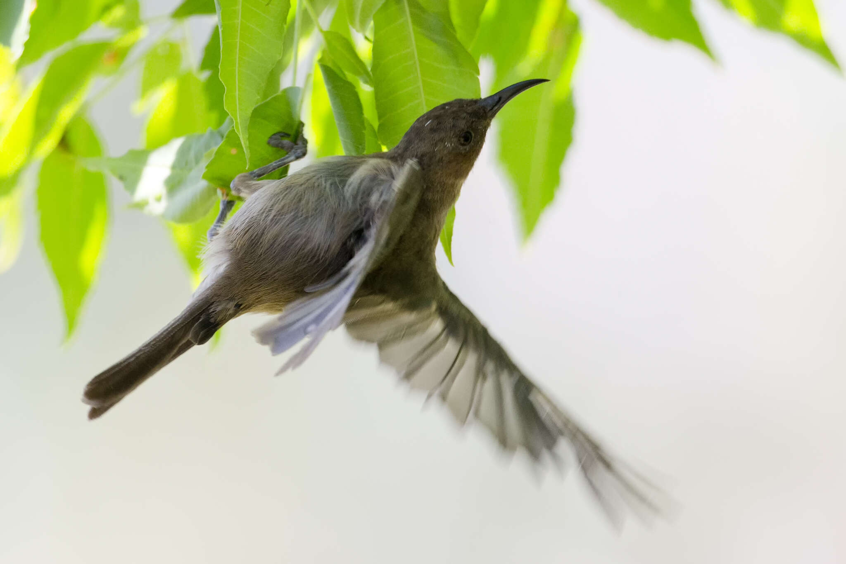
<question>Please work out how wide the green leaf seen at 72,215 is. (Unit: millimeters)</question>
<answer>16 mm</answer>
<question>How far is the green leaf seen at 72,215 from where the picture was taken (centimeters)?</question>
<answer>28.4 cm</answer>
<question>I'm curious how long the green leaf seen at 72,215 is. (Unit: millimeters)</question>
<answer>52 mm</answer>
